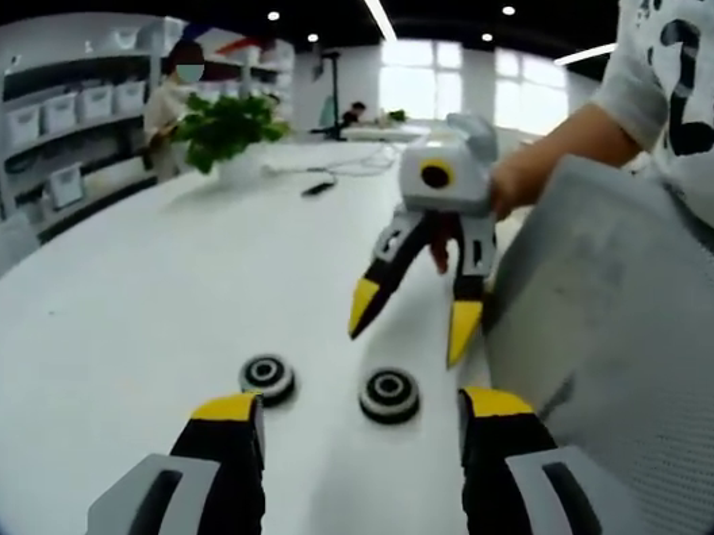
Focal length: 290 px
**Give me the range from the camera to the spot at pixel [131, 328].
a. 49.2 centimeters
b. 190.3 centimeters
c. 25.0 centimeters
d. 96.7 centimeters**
c

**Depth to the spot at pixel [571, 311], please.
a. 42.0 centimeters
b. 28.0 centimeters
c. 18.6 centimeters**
c

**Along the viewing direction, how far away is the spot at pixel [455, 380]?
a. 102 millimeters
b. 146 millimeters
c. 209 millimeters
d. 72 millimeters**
c

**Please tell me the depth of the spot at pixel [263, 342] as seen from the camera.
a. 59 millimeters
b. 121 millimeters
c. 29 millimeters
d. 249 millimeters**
d

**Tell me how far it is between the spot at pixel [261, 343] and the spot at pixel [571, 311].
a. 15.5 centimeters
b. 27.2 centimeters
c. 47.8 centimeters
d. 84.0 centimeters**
b

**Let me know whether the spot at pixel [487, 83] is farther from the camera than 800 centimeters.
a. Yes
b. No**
b

